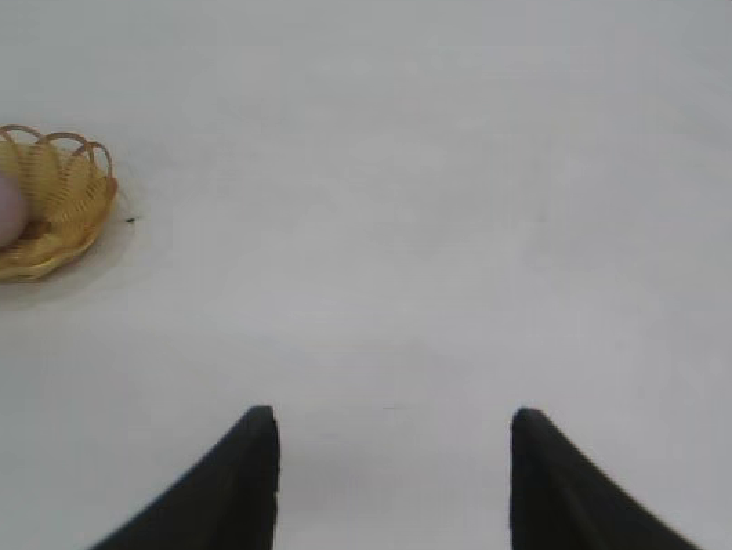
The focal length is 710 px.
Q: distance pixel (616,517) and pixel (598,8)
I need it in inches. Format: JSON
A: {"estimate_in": 25.7}
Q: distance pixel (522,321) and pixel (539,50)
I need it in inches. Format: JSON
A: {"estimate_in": 11.6}
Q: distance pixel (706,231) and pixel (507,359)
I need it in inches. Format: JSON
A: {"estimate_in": 7.0}
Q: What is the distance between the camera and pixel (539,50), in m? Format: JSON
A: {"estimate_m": 0.605}
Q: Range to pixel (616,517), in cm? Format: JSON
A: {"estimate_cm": 8.5}
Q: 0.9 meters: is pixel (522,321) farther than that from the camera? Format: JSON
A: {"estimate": false}
